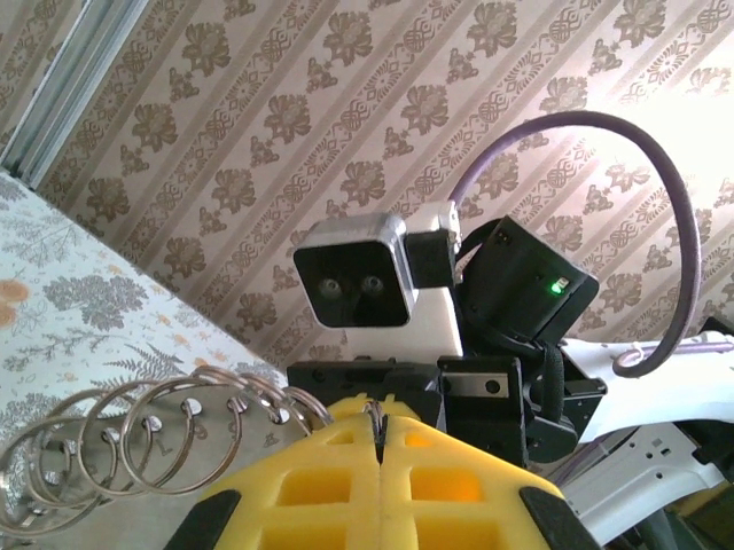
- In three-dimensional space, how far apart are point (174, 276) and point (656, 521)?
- 136.9 cm
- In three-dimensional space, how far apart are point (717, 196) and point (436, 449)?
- 78.7 cm
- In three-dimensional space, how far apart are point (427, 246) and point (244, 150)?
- 55.2 cm
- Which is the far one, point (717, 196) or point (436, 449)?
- point (717, 196)
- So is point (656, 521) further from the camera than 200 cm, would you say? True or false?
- false
